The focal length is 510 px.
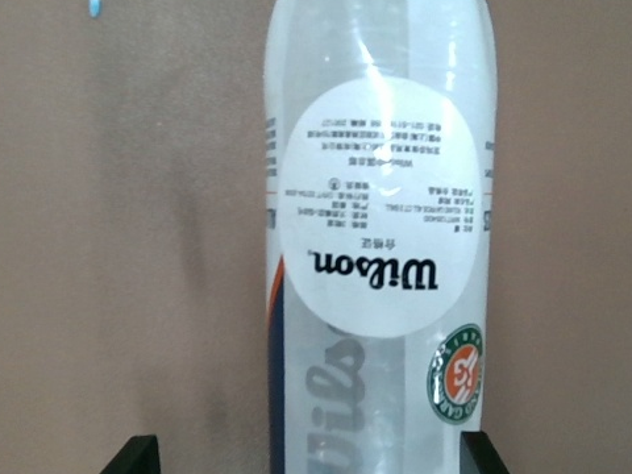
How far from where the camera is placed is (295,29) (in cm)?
14.7

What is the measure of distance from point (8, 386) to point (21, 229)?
63mm

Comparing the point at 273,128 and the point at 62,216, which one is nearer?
the point at 273,128

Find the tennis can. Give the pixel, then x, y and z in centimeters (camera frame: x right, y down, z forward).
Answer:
(375, 267), at (1.6, 0.9, 13.8)

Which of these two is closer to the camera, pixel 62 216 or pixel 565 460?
pixel 62 216

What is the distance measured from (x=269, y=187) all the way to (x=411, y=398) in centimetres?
7.6

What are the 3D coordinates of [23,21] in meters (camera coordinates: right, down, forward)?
(-0.107, -0.079, 0.195)

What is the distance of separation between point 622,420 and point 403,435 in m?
0.147

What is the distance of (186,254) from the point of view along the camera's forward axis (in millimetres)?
206

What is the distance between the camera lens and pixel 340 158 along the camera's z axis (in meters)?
0.138

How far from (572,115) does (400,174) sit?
12.0 cm

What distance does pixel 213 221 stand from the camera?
206 millimetres

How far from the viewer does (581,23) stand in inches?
8.18

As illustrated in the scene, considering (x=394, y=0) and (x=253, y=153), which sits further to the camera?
(x=253, y=153)

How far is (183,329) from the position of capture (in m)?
0.209

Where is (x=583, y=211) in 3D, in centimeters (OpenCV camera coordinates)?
(11.6, -1.1, 21.5)

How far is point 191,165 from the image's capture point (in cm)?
20.3

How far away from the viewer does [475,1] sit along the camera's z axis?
0.476 ft
